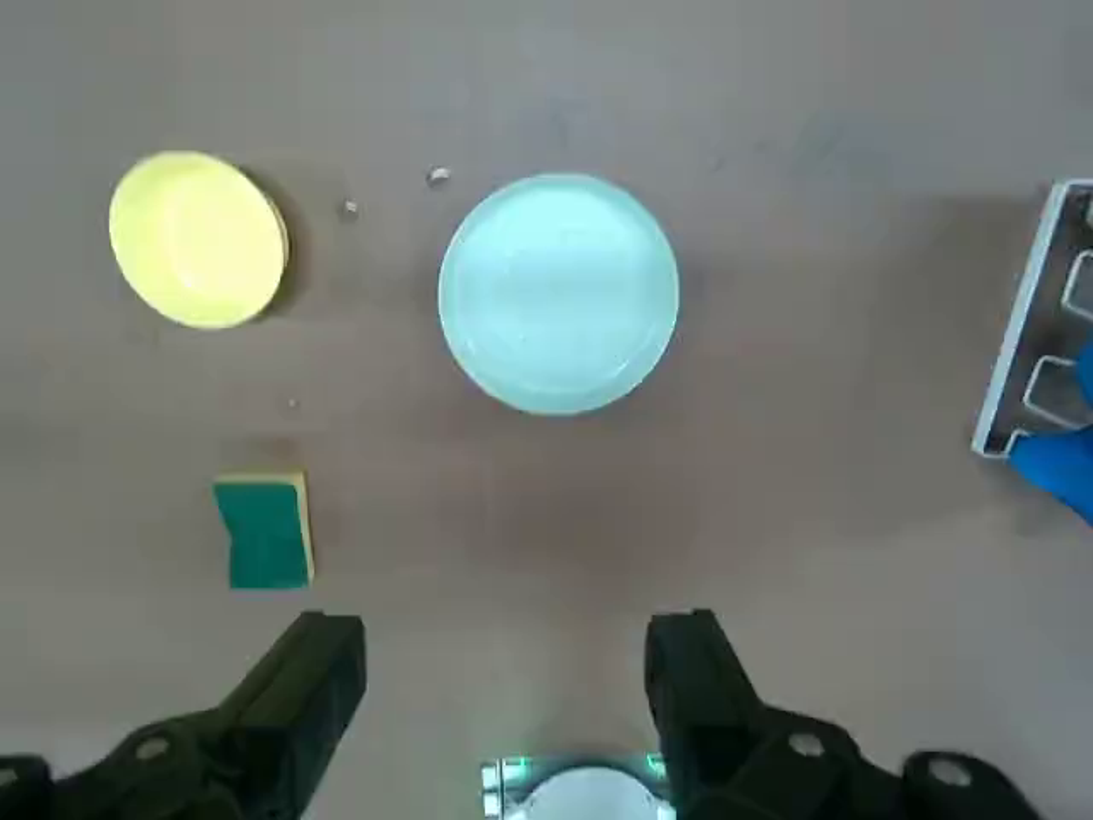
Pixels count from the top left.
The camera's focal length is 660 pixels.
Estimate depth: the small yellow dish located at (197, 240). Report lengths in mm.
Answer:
494 mm
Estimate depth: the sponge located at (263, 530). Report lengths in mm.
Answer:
561 mm
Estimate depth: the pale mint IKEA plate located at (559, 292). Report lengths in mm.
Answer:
518 mm
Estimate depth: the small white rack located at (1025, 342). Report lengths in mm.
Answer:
536 mm
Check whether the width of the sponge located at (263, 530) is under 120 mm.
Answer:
Yes
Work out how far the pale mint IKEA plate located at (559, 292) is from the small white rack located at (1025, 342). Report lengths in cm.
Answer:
38.4 cm
